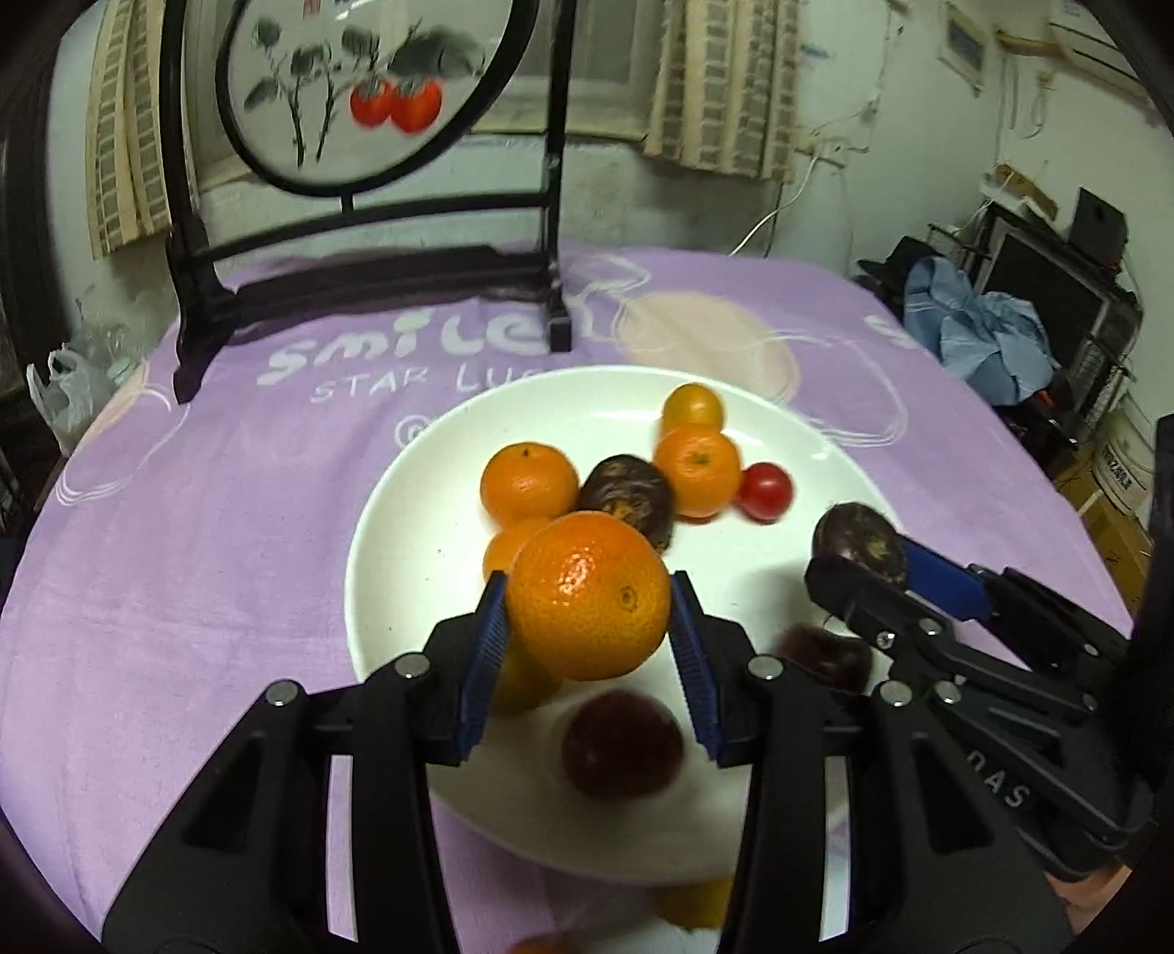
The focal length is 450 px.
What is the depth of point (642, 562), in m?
0.112
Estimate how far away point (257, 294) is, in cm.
30.5
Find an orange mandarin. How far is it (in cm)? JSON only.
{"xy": [587, 594], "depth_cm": 10.2}
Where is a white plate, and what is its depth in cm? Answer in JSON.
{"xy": [411, 506], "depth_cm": 19.3}
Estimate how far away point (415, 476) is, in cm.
20.0
